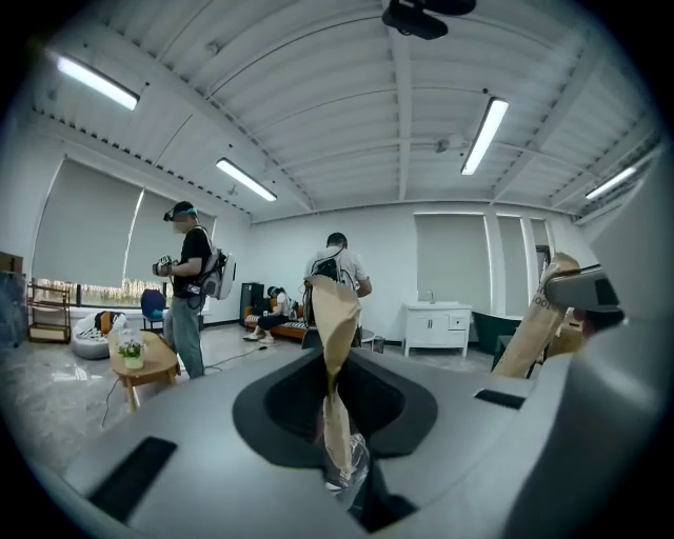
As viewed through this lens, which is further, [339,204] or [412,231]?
[339,204]

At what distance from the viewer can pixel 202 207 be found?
9.081ft

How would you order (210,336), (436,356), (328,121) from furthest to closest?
(210,336), (436,356), (328,121)

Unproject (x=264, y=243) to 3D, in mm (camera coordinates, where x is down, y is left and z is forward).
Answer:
(-633, 1716, 3815)

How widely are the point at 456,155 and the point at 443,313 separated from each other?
2320mm

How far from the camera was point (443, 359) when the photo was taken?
183.0 centimetres

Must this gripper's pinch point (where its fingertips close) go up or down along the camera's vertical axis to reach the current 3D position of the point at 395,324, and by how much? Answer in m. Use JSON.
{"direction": "down", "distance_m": 0.967}

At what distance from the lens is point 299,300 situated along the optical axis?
3315 millimetres

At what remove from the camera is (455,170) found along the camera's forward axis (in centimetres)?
191.2

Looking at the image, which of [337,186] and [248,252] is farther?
[248,252]

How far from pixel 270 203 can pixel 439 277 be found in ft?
12.75

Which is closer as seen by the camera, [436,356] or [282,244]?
[436,356]

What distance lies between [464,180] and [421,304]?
7.600 ft

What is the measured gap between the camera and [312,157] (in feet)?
6.49

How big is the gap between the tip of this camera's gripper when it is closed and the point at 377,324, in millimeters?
2949

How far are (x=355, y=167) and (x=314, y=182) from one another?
31.52 inches

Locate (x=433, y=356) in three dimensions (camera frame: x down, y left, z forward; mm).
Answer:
(1322, -1512, 1973)

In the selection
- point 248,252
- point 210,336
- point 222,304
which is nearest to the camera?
point 210,336

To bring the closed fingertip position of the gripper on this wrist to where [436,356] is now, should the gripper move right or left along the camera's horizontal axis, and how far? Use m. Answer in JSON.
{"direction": "right", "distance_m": 1.554}

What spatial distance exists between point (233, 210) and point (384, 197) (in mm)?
3508

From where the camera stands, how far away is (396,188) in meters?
2.69

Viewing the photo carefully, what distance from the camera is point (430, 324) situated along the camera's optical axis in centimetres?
207.7

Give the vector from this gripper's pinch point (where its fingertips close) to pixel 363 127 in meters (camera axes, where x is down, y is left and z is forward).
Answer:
(-1.719, -0.360, 1.381)

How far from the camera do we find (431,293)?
260.2 centimetres

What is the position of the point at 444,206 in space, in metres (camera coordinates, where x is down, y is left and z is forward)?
(-1.225, -2.218, 2.640)

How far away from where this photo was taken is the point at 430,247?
2.70 metres

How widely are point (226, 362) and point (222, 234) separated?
113.56 inches
